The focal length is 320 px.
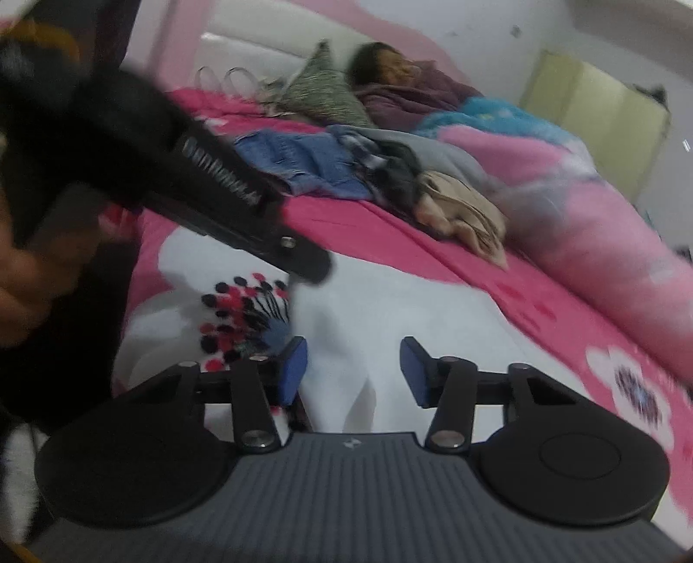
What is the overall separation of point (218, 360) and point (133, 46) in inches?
43.57

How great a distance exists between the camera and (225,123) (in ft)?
2.065

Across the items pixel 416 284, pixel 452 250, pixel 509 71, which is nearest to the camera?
pixel 416 284

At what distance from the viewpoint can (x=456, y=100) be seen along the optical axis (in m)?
1.040

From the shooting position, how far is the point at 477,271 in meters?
0.467

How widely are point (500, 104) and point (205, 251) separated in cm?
102.5

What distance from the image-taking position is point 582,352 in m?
0.382

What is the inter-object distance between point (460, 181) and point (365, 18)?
0.961 m

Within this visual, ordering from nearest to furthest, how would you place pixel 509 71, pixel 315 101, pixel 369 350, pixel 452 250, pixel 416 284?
pixel 369 350 → pixel 416 284 → pixel 452 250 → pixel 315 101 → pixel 509 71

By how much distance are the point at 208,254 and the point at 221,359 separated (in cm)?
9.8

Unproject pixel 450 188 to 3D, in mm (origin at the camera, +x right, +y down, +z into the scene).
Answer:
(177, -148, 558)

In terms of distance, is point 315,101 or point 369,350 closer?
point 369,350

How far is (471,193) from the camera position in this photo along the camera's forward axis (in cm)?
60.3

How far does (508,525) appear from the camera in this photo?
0.033 m

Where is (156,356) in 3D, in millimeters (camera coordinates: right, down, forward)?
(-107, 47, 149)

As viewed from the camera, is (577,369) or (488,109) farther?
(488,109)

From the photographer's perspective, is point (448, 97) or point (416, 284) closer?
point (416, 284)

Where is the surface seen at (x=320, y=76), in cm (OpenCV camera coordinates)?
(-10.1, -60.3, 87.5)

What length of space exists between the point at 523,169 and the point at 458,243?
0.871ft

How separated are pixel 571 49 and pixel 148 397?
325.3 centimetres

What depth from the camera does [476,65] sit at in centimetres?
154.5

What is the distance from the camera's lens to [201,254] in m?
0.229

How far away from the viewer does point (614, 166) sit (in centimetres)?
153.3
